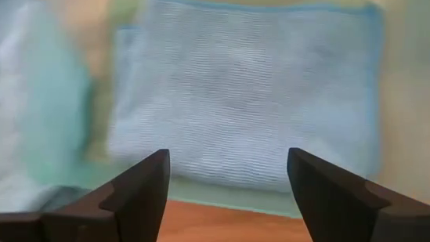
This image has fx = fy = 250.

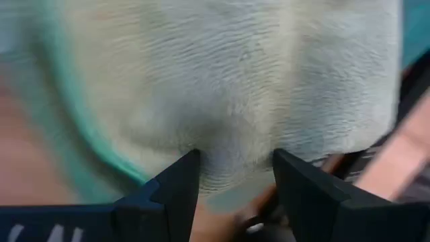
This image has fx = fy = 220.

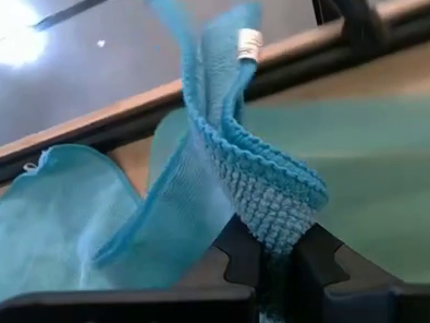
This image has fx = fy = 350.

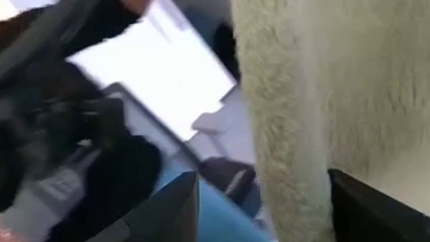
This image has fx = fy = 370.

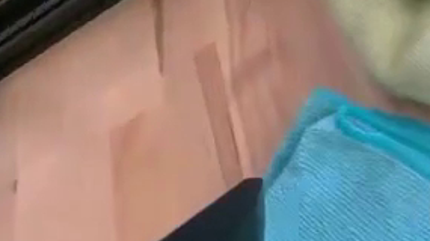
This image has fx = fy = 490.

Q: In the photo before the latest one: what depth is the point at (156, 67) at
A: 347.4 centimeters
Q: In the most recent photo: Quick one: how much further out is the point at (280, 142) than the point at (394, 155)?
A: 4.3 centimeters
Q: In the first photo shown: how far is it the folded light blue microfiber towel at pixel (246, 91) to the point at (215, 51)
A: 4.3 centimeters
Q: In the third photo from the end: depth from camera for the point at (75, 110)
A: 158.8 centimeters
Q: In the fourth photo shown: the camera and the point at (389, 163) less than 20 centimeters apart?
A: yes
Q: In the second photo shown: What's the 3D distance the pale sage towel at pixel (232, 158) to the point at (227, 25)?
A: 6.7 centimeters
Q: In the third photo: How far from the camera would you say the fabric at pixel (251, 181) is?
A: 8.6 centimeters
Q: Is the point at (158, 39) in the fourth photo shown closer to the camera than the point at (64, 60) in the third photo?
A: no
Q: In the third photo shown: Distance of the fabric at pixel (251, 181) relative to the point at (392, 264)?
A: 16.1 centimeters
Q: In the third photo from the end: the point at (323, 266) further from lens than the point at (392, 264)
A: no
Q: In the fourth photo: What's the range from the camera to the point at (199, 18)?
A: 390.0 centimeters
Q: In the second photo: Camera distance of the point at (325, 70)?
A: 11.6 centimeters
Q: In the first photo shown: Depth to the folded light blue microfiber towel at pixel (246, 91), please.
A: 21.6 centimeters
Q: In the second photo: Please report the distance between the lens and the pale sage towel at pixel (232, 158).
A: 11.8 centimeters
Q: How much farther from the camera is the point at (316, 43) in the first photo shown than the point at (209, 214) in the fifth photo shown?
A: 12.2 centimeters
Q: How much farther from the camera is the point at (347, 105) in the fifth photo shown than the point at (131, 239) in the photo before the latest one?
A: 15.6 centimeters
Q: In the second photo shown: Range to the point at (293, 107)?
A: 11.8 centimeters
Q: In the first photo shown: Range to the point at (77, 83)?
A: 23.7 centimeters
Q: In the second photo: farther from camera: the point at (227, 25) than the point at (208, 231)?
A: no
